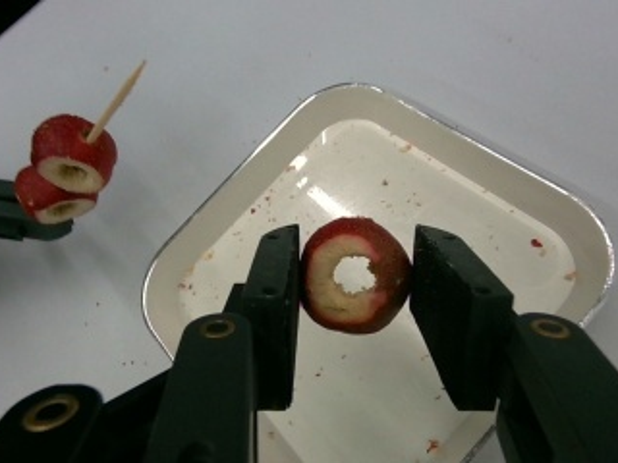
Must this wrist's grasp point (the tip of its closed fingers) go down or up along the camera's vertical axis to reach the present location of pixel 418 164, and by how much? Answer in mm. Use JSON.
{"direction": "up", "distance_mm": 39}

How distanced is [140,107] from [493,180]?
226mm

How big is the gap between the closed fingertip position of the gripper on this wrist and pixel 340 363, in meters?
0.070

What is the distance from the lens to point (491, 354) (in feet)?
0.233

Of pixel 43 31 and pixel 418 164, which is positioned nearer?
pixel 418 164

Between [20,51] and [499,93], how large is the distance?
38.8 cm

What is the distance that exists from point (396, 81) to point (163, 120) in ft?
0.481

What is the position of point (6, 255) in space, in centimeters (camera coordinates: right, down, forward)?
(-18.9, 1.5, 26.4)

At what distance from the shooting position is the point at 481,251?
0.164m

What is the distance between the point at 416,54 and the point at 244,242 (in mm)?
132

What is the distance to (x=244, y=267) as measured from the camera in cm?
19.9

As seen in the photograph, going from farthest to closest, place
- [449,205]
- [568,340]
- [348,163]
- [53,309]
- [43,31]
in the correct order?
1. [43,31]
2. [53,309]
3. [348,163]
4. [449,205]
5. [568,340]

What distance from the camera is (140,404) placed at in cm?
6.4

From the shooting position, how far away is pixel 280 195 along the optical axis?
0.208 metres

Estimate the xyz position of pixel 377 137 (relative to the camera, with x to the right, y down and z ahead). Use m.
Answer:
(0.033, -0.045, 0.203)

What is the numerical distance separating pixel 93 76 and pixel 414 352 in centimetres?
29.8

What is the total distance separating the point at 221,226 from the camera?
0.209 meters

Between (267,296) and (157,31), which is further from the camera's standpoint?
(157,31)

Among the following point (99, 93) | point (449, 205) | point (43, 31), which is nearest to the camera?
point (449, 205)

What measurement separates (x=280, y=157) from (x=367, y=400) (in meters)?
0.120

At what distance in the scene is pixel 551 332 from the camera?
0.066 metres

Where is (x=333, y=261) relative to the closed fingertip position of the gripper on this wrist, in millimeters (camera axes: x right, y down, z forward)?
(-7, -2, -27)

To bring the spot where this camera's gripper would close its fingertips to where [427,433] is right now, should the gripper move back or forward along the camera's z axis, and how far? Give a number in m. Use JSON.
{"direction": "forward", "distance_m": 0.034}

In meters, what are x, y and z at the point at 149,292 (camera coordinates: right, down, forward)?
(-0.073, 0.028, 0.194)

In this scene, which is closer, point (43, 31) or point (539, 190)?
point (539, 190)

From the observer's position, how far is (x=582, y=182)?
16.4 centimetres

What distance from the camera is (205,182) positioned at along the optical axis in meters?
0.233
